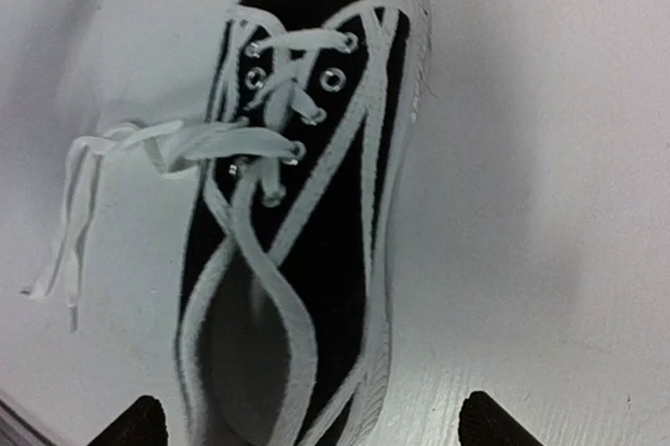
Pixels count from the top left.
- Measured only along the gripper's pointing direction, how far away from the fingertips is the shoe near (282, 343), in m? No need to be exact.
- Looks like 0.02 meters.
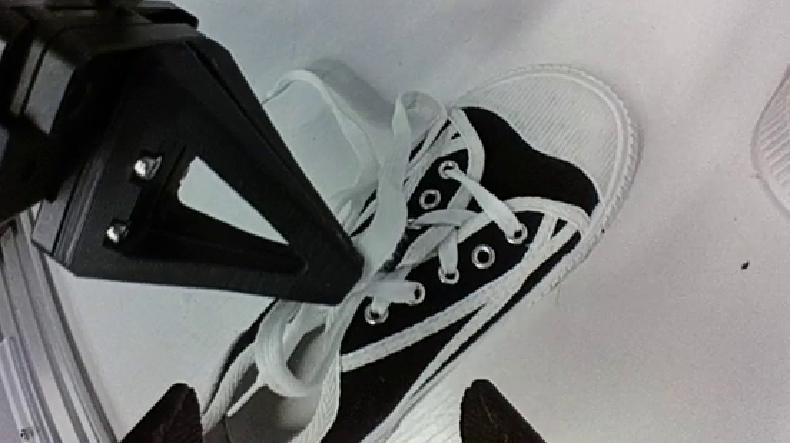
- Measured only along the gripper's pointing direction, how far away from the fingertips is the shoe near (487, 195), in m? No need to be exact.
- Looks like 0.09 meters.
